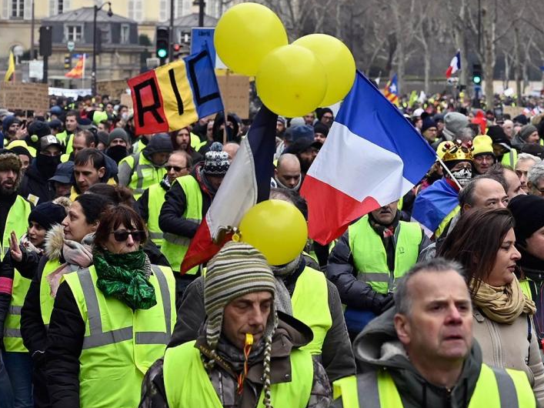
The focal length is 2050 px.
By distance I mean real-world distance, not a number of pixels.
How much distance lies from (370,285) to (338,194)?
125 cm

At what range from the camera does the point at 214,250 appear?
9.13 metres

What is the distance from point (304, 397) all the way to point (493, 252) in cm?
141

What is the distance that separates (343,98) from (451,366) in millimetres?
4788

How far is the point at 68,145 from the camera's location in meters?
25.7

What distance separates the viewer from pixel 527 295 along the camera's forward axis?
26.9ft

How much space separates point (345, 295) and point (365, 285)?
0.13 meters

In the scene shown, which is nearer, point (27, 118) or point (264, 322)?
point (264, 322)

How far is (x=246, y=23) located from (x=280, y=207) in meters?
1.26

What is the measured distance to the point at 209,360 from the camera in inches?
255

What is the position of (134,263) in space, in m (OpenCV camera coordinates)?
(-0.58, 0.25, 8.68)

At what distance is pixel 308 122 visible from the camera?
35324 mm

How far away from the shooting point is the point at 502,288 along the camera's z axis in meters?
7.63

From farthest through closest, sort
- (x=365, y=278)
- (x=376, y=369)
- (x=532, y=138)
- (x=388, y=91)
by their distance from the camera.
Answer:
(x=388, y=91) > (x=532, y=138) > (x=365, y=278) > (x=376, y=369)

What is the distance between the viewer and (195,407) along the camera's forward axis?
6.42m

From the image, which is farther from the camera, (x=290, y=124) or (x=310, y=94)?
(x=290, y=124)

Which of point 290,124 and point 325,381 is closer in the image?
point 325,381

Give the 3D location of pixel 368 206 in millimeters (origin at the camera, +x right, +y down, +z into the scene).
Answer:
(476, 13, 10149)

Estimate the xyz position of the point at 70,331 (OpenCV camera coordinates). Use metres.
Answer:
(-0.83, 0.52, 8.46)

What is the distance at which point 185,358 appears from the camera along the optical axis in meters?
6.55

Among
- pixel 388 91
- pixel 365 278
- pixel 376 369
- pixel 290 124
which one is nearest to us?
pixel 376 369

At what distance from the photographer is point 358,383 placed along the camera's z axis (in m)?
5.67

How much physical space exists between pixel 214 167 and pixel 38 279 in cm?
398
